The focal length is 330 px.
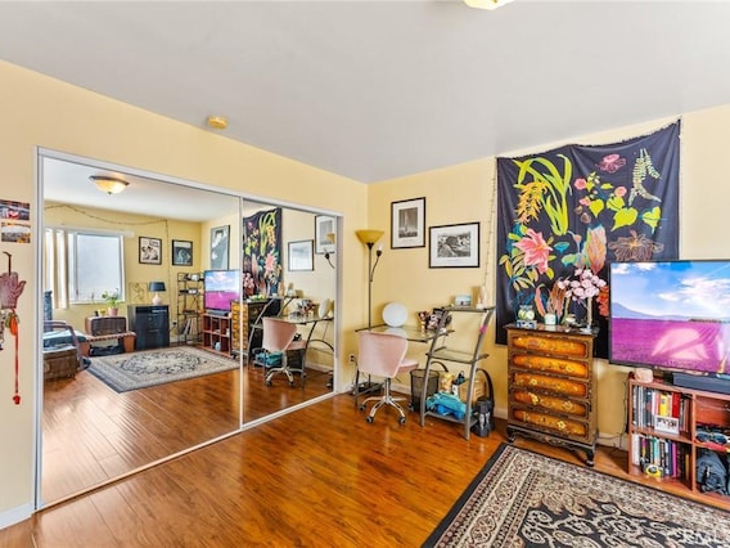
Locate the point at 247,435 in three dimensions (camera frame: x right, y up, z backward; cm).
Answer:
(-103, -142, -294)

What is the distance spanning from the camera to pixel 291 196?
11.2 feet

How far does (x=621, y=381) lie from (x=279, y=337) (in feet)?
10.4

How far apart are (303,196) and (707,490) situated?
3.90m

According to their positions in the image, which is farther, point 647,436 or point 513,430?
point 513,430

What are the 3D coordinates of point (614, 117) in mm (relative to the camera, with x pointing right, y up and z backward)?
(1910, 1190, -2457)

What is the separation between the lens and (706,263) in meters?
2.10

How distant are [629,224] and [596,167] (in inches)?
21.3

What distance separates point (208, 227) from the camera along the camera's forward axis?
304 centimetres

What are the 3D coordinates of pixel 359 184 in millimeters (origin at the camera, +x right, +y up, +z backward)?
(-66, 1153, -4258)

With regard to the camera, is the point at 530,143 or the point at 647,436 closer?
the point at 647,436

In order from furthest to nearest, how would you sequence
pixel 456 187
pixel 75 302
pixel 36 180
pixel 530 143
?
pixel 456 187, pixel 530 143, pixel 75 302, pixel 36 180

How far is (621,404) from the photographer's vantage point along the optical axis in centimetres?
261

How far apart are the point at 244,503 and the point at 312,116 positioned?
2.65 metres

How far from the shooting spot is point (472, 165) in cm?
344

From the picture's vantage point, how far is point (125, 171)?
233 centimetres

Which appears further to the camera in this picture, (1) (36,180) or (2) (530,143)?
(2) (530,143)

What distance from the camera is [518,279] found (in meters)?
3.09

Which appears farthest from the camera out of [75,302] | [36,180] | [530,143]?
[530,143]

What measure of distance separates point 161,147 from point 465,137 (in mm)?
2432

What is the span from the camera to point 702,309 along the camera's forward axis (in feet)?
6.93

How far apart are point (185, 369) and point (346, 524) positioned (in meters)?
2.33

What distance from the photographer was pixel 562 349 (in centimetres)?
255
